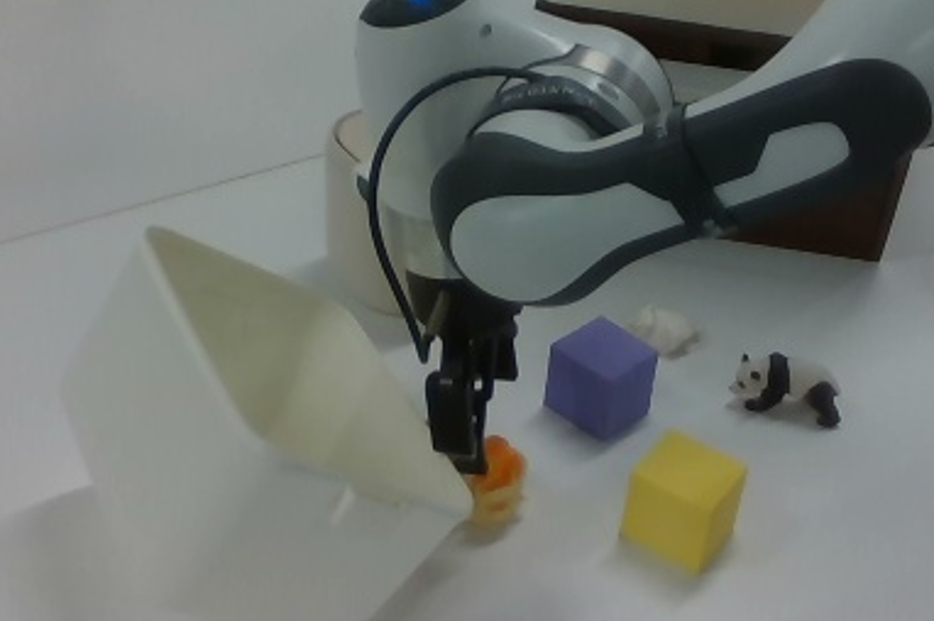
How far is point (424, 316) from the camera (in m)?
0.944
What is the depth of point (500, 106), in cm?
79.1
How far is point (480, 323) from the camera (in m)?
0.933
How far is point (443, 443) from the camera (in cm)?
95.8
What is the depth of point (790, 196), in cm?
70.2
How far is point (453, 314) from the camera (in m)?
0.927
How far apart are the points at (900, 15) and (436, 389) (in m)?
0.393
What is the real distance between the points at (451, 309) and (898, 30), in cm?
35.8
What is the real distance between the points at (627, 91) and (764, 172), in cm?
12.7
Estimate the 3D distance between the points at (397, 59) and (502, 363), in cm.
32.1
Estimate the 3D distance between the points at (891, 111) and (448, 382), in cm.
36.4
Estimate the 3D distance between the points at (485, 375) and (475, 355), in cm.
2.4
